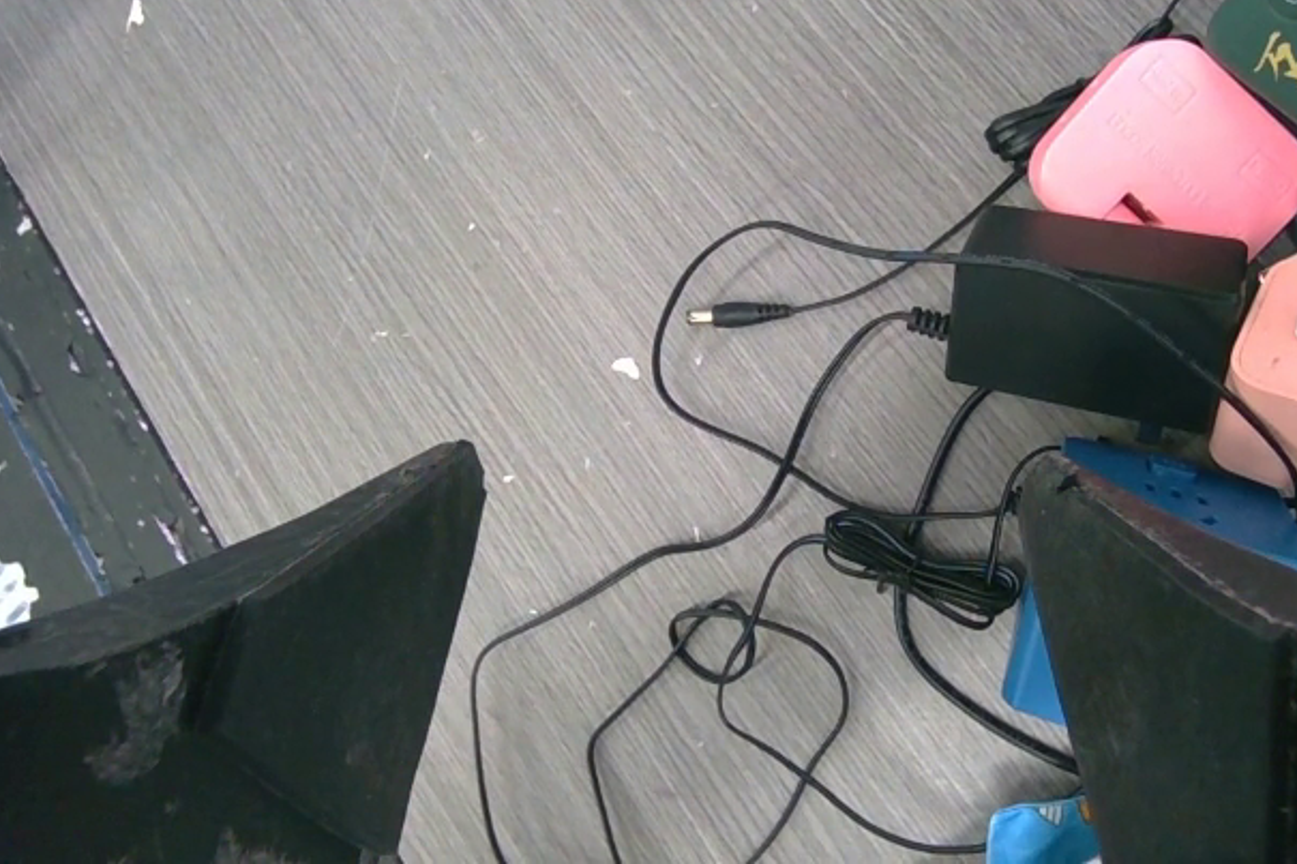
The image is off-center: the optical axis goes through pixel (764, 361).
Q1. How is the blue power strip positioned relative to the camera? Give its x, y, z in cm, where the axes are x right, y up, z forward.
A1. (11.2, -3.5, 23.3)

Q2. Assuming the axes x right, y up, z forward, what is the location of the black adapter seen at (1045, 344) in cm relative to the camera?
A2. (7.5, 0.5, 24.8)

